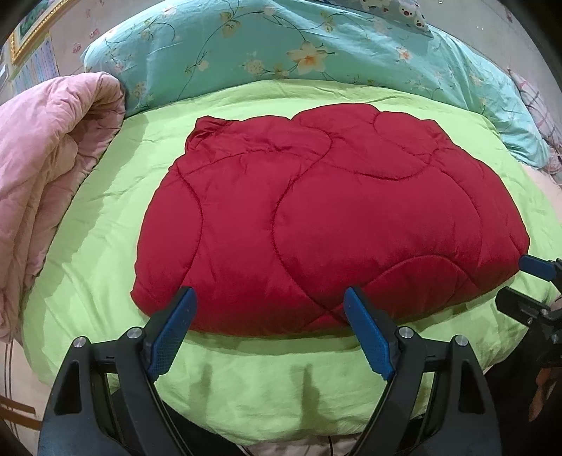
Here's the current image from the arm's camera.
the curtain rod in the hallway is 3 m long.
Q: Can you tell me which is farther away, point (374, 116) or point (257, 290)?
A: point (374, 116)
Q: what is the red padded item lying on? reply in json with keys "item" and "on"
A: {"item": "red padded item", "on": "light green sheet"}
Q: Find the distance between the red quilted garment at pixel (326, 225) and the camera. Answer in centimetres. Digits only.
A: 15.5
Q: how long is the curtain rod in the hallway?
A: 3 m long
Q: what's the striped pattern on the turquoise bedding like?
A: it's not striped, it's floral
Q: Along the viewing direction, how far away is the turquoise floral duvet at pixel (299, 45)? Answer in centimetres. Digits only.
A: 41.7
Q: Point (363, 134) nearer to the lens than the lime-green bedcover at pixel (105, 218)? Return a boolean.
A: True
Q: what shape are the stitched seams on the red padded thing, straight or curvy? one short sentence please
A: the seams are curvy.
